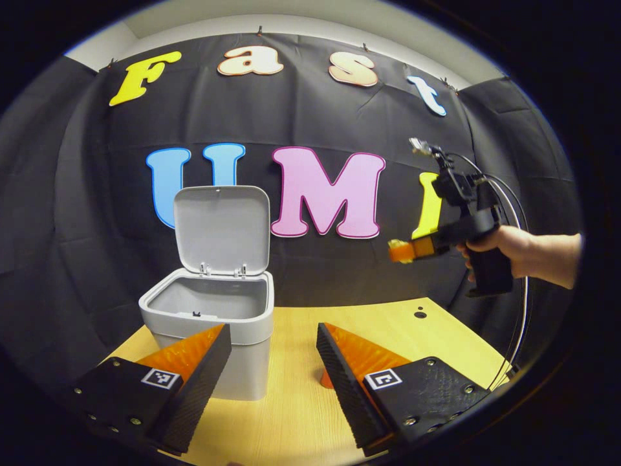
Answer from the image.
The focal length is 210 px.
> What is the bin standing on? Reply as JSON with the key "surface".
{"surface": "light wooden table"}
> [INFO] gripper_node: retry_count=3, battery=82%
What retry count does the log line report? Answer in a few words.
3 retries
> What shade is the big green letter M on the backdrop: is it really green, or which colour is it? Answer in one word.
Pink
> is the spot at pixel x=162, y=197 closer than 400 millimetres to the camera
Nope.
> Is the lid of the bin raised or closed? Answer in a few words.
Raised, standing open
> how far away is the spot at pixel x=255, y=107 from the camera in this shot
507 millimetres.
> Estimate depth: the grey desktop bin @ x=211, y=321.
211 millimetres.
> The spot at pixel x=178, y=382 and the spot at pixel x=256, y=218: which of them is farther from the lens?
The spot at pixel x=256, y=218.
